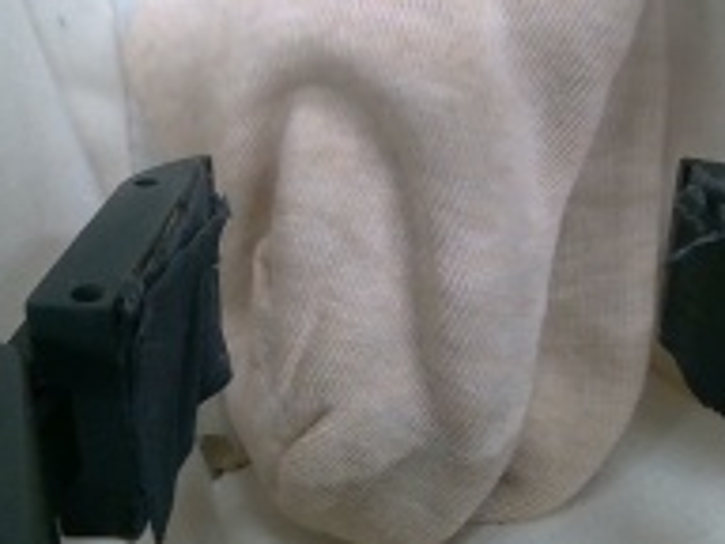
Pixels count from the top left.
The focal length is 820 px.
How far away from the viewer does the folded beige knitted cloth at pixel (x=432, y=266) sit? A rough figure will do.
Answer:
The folded beige knitted cloth at pixel (x=432, y=266) sits about 12cm away.
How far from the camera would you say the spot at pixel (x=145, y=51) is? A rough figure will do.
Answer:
About 14cm.
